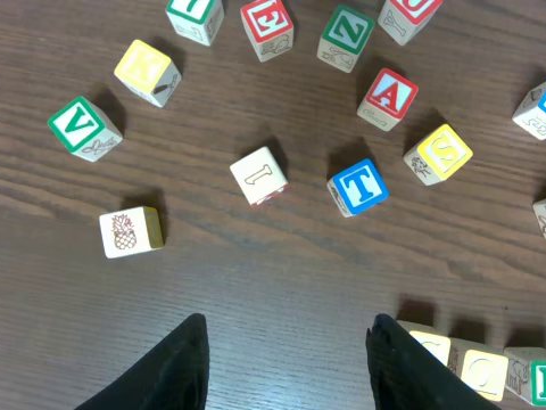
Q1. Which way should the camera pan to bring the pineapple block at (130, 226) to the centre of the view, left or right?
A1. left

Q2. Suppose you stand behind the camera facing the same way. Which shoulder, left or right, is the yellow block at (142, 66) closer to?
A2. left

